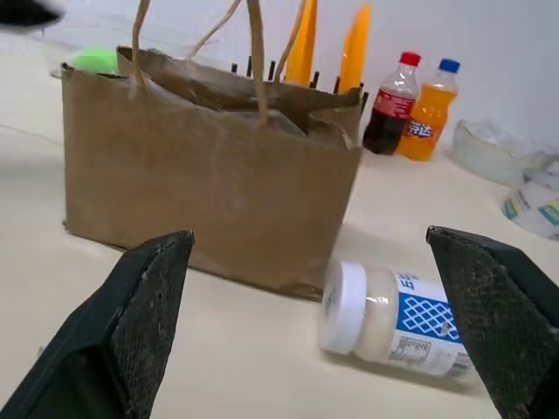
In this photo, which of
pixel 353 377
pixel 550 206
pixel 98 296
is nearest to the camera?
pixel 98 296

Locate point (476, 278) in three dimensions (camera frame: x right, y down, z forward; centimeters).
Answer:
(4.6, 1.6, 7.9)

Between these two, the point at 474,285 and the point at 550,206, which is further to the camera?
the point at 550,206

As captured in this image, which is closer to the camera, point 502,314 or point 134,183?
point 502,314

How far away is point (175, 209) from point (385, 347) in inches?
6.40

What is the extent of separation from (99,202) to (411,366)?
23.6 cm

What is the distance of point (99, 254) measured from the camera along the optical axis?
25.7 cm

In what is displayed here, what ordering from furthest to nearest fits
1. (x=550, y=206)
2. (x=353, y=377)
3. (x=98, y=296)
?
1. (x=550, y=206)
2. (x=353, y=377)
3. (x=98, y=296)

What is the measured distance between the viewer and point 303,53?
1.424 feet

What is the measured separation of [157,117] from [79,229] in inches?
4.54

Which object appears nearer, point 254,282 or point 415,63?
point 254,282

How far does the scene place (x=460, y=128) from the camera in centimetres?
58.5

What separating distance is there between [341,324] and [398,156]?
0.432m

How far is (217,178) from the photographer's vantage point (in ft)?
0.748

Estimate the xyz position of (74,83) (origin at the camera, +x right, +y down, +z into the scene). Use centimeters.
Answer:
(-12.6, -7.9, 21.6)

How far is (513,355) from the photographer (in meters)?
0.067

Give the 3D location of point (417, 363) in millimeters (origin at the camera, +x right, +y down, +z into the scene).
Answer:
(85, 92, 204)

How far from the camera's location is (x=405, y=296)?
8.09 inches

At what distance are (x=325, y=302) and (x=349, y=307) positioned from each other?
38 millimetres

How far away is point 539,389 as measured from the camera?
61 millimetres

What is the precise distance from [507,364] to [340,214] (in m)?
0.163

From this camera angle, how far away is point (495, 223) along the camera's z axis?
0.434 meters

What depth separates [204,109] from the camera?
21.2 centimetres
